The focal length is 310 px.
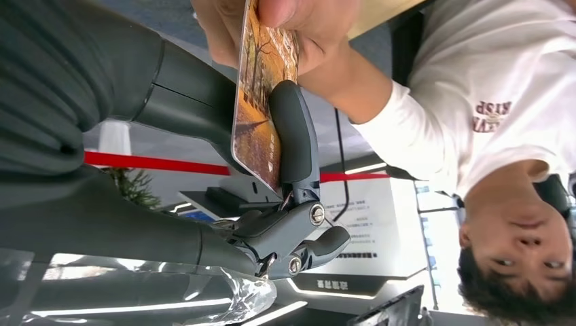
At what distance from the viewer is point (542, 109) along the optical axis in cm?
61.1

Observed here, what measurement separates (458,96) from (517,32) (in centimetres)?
17.0

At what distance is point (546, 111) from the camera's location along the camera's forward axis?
0.61 m

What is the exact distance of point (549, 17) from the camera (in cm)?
61.1

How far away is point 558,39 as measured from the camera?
608 millimetres

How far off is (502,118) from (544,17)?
0.22 meters

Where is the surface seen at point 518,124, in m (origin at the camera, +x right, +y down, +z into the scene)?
(0.472, -0.077, 0.616)

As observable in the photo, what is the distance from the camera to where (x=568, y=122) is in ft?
2.02

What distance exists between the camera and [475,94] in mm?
626

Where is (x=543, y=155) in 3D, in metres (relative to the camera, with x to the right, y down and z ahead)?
(0.519, -0.013, 0.612)

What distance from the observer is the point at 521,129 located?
0.62 meters

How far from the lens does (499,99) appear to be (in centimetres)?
61.8

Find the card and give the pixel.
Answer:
(261, 102)
